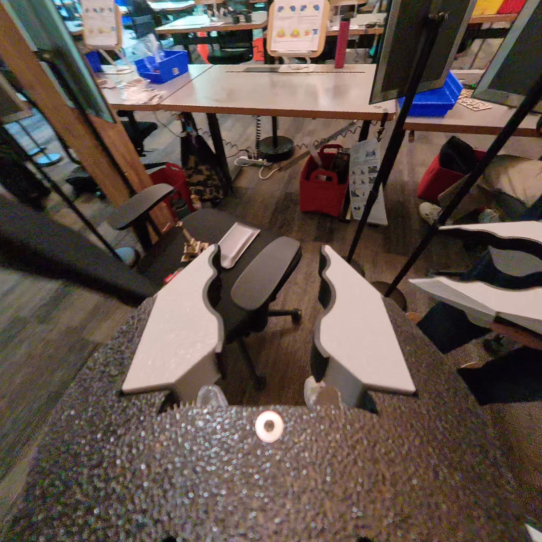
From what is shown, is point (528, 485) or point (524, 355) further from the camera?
point (528, 485)

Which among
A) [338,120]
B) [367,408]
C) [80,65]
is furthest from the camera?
[338,120]

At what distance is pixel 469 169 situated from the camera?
5.013 feet

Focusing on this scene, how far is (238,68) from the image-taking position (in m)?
1.586

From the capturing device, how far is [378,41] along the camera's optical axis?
2.312 meters

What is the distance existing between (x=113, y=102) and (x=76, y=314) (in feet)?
4.179

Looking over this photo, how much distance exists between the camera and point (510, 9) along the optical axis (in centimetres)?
180.6

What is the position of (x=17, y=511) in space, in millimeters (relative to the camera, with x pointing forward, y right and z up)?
(852, -951, -901)

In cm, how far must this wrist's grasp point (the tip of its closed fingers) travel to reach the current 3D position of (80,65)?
90.1

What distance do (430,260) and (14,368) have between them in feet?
7.900

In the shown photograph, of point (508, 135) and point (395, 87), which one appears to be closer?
point (508, 135)

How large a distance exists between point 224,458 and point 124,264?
54.6 cm

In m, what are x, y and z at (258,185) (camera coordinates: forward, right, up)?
(2.007, -0.113, 0.753)

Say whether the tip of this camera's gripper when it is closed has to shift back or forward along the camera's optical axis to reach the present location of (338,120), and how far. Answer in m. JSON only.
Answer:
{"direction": "forward", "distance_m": 2.528}

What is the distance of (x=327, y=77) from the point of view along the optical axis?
1353 mm

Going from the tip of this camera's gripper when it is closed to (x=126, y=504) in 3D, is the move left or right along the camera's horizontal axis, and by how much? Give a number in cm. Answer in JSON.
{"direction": "left", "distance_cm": 2.5}

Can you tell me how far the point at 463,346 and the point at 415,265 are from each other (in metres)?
0.494

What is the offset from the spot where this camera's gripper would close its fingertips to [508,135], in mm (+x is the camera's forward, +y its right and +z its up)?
(410, 587, 321)

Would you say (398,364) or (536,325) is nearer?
(398,364)

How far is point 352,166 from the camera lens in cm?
132.4

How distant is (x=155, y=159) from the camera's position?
2.424 meters

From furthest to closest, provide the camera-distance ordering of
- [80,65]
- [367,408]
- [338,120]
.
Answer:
[338,120] > [80,65] > [367,408]

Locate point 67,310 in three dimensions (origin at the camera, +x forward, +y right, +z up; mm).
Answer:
(1380, -1234, -241)

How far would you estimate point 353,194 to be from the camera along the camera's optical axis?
1.388 metres

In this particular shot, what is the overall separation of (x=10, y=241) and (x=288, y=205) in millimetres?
1727

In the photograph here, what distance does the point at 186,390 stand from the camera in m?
0.064
